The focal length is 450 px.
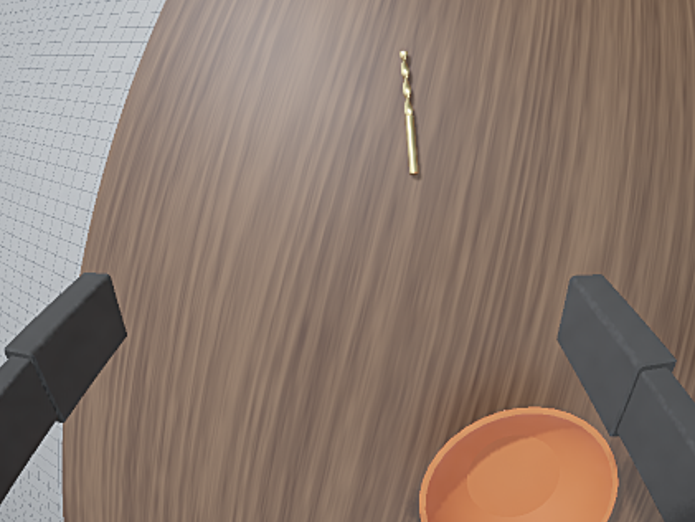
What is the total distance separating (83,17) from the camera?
4.517 feet

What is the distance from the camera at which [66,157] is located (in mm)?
1333

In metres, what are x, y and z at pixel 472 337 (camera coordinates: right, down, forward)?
(0.063, 0.040, 0.221)

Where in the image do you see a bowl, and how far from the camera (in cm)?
(519, 493), 20.8 cm

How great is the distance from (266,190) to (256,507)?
189 mm

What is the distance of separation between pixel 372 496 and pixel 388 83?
0.754ft

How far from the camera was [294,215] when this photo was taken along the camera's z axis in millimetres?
245

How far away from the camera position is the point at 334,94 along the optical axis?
0.798ft

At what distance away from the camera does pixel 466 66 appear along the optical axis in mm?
227

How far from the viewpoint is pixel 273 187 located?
248 mm

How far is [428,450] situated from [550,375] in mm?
75

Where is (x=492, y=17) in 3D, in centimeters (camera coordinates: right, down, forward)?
(8.3, -14.1, 22.5)

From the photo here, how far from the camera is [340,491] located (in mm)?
232

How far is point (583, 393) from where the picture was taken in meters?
0.207
